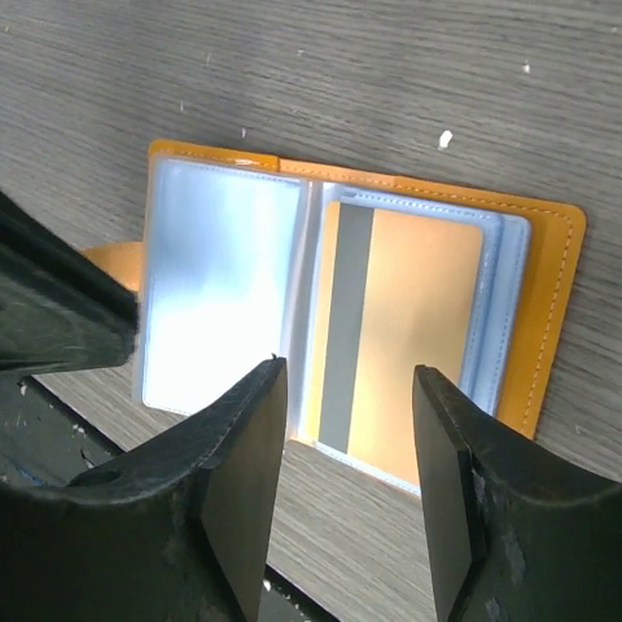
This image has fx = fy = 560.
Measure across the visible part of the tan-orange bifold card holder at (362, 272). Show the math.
Actual span ≈ 9.6 cm
Edges: (303, 439), (347, 170)
Apparent span = √((347 - 303)² + (439 - 170)²) = 273 px
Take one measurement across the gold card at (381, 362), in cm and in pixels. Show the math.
Actual span ≈ 8.5 cm
Edges: (365, 463), (405, 214)
Apparent span = √((405 - 365)² + (463 - 214)²) = 252 px
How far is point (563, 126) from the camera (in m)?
0.149
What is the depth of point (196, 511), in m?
0.069
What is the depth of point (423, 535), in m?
0.198
